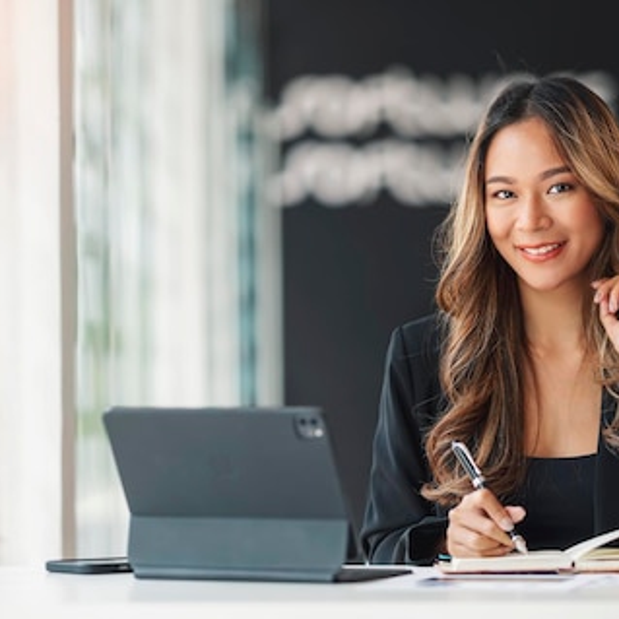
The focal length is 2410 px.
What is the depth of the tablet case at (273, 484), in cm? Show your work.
Edge pixels: (131, 570), (407, 570)
Real size parallel to the image plane ~ 29.3 cm
Size in pixels = 407 - 131 = 276 px
Depth = focal length * real size / size in pixels = 2410 * 29.3 / 276 = 255.8 cm
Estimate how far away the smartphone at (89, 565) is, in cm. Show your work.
Edge pixels: (45, 565), (131, 565)
Real size parallel to the image plane ~ 10.0 cm
Size in pixels = 131 - 45 = 86 px
Depth = focal length * real size / size in pixels = 2410 * 10.0 / 86 = 280.2 cm
